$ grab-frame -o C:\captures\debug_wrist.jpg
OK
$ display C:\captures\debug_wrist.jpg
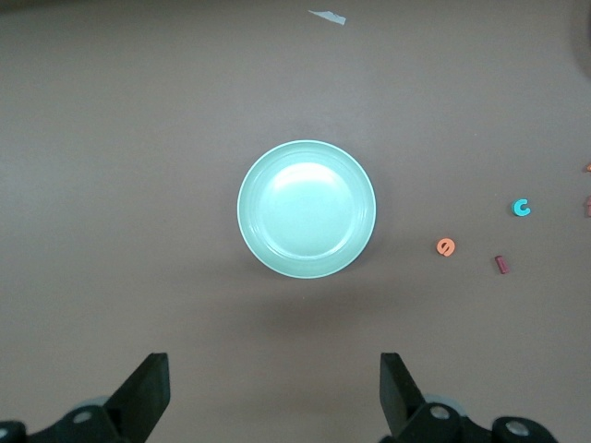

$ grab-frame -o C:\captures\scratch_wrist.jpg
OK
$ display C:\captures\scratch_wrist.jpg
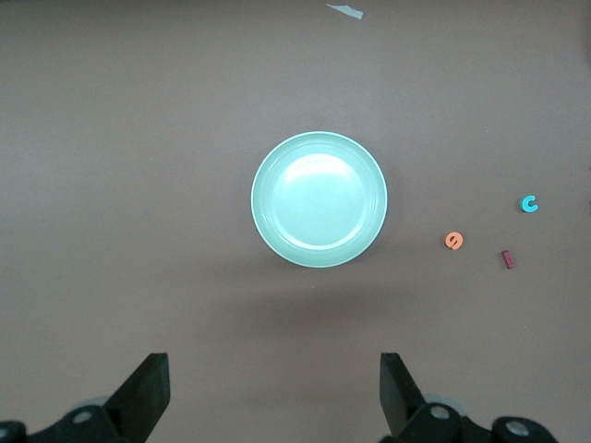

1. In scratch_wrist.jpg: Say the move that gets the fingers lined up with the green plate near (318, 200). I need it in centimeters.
right 3.9 centimeters / up 6.8 centimeters
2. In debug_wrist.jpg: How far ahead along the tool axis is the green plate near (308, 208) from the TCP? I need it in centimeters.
37.1 centimeters
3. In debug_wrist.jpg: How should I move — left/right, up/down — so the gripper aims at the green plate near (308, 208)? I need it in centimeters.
right 2.4 centimeters / up 5.6 centimeters
